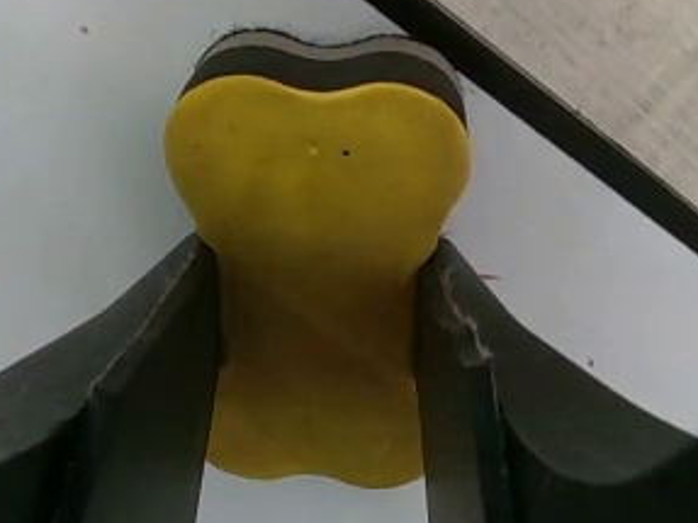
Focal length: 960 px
Q1. From this vantage point, how far off is the point at 49,492?
A1. 7.2 centimetres

Q2. Determine whether the point at 456,161 is positioned at a distance of less than 6 centimetres from the camera.
A2. no

Q3. Is the point at 490,397 nearer to the point the photo was taken from than the point at 684,62?
A3. yes

